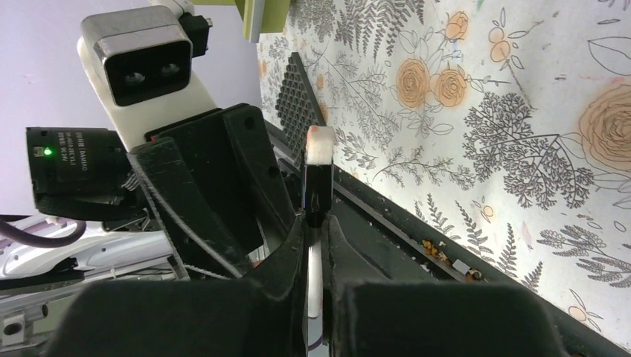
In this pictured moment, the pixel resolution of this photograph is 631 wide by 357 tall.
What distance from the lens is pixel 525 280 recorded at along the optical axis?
0.203 metres

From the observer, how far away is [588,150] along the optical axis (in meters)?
0.159

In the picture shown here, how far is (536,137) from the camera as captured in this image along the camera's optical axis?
18.0 centimetres

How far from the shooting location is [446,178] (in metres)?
0.248

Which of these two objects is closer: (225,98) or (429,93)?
(429,93)

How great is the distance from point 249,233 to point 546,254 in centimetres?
18.1

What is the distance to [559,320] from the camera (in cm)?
20.3

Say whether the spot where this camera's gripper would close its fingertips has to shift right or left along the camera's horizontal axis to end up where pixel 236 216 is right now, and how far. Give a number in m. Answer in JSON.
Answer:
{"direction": "left", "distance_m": 0.051}

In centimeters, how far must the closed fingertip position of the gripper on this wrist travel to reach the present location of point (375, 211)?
23.2

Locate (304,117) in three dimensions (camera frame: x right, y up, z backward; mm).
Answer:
(-20, 92, -459)

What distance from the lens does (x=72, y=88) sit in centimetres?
60.8

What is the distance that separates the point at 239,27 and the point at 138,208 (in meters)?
0.552

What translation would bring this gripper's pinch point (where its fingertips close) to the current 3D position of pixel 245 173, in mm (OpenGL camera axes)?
(-43, 23, -43)

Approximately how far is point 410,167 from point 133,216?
0.249 m

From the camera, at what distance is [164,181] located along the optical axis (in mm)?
163

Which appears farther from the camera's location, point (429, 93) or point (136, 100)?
point (429, 93)

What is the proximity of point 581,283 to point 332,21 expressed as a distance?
323mm

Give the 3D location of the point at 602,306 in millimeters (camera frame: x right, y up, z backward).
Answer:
(148, -65, -166)

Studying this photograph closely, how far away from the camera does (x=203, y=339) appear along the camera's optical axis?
3.1 cm

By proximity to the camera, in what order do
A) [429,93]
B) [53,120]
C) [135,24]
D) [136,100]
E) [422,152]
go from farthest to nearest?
1. [53,120]
2. [422,152]
3. [429,93]
4. [136,100]
5. [135,24]

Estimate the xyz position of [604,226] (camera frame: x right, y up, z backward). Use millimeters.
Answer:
(142, -22, -158)

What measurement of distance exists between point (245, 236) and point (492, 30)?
19.8 centimetres

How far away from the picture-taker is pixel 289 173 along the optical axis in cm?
55.6

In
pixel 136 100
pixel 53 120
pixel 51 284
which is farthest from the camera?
pixel 53 120

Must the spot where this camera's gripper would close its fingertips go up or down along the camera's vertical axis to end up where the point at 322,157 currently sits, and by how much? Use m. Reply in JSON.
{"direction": "up", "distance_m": 0.027}

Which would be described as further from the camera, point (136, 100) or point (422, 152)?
point (422, 152)

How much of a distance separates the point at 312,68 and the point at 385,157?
0.601ft
